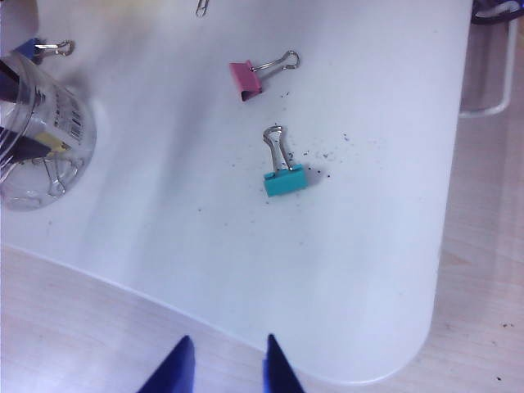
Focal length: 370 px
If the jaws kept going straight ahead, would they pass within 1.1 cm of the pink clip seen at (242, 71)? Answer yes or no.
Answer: No
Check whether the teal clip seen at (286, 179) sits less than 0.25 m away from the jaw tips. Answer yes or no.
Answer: Yes
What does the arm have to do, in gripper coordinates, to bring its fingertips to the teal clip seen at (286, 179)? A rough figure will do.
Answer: Shift 0.02 m to the right, 0.03 m down and 0.14 m forward.
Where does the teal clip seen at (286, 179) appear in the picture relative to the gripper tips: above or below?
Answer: In the picture, the teal clip seen at (286, 179) is above the gripper tips.
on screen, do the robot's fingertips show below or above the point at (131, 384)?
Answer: The robot's fingertips appear above the point at (131, 384) in the photo.
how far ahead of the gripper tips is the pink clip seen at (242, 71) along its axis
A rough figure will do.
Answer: Close to 0.21 m.
